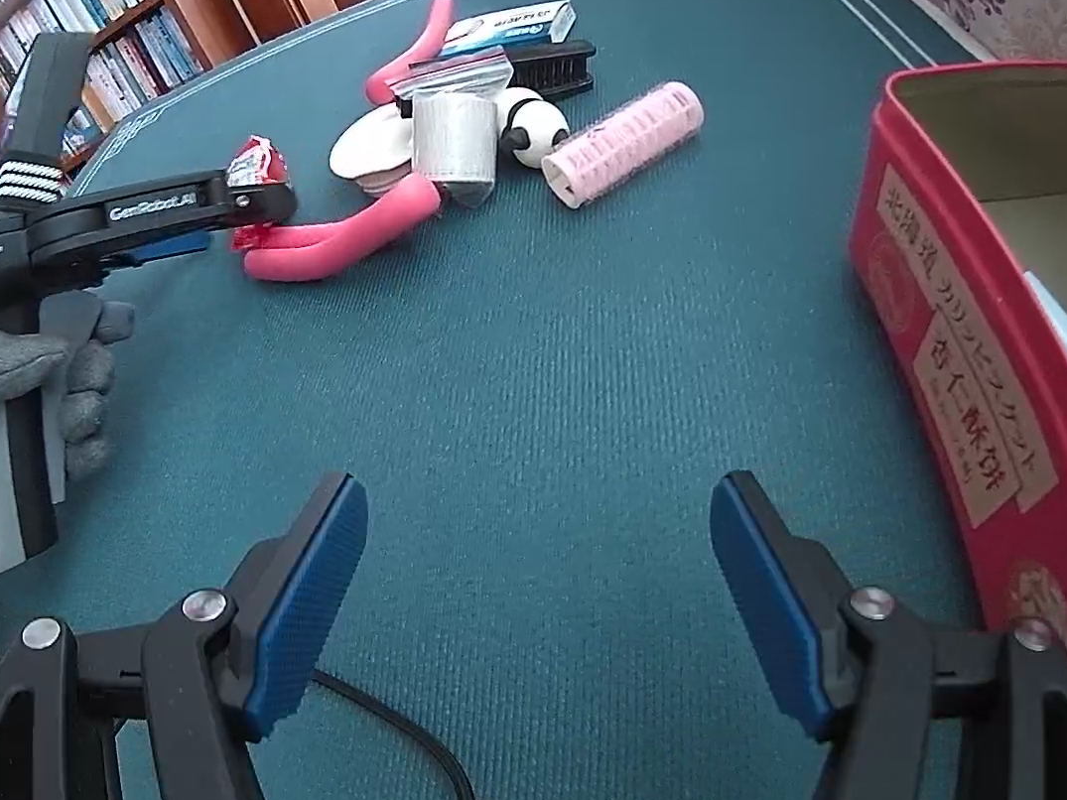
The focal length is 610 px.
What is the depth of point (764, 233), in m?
0.209
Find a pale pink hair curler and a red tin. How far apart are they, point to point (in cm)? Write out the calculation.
Pale pink hair curler: at (624, 133), depth ≈ 23.5 cm
Red tin: at (946, 341), depth ≈ 12.1 cm
Offset in the image plane ≈ 10.2 cm
Depth offset = 23.5 - 12.1 = 11.4 cm
Straight-line distance = √(offset in the image plane² + depth offset²) = √(10.2² + 11.4²) = 15.3 cm
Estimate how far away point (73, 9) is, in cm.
106.2
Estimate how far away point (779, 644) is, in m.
0.075
